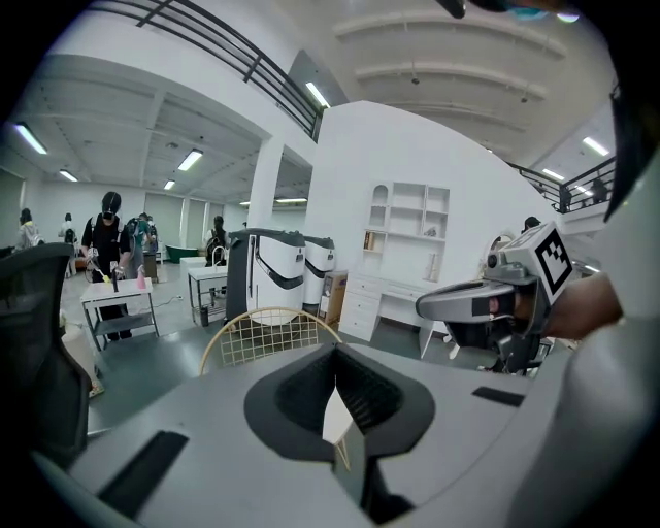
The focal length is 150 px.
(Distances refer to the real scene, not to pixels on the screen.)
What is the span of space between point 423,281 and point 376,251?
2.287 ft

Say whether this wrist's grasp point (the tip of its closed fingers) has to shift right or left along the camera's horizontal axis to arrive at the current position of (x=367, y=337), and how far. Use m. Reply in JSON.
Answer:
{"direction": "right", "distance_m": 0.395}

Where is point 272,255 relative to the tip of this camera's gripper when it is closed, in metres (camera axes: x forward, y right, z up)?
(1.120, -0.492, 0.138)

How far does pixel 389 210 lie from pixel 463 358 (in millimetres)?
2004

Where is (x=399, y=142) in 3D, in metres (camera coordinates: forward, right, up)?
(1.764, 0.958, 1.737)

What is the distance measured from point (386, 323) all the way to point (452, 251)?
4.329 feet

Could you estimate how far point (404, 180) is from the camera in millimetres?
1810

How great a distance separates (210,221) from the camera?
16.652ft

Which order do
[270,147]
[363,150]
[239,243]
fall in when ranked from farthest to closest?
[363,150]
[270,147]
[239,243]

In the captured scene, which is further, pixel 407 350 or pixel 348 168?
pixel 348 168

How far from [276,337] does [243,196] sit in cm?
523.7

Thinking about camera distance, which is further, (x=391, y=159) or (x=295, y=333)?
(x=391, y=159)

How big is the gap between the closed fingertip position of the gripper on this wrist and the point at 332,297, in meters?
1.683

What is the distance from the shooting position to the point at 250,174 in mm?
3380

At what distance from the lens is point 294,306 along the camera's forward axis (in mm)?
1454

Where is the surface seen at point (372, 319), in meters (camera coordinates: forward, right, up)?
(1.597, 0.441, -0.579)

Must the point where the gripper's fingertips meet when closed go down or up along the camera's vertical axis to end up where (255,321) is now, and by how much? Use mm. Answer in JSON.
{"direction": "down", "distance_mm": 449}

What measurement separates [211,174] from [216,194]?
5.361 ft

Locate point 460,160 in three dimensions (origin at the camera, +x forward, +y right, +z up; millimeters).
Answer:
(1438, 1660, 1361)

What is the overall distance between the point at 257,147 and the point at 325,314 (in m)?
3.030

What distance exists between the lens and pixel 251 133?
6.009 ft

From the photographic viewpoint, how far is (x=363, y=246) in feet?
6.414

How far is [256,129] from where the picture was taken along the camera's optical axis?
1.447 m

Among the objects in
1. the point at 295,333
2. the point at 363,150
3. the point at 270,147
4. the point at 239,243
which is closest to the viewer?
the point at 239,243

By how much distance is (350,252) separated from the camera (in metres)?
2.245

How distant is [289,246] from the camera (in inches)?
50.63

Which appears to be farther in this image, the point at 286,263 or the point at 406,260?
the point at 406,260
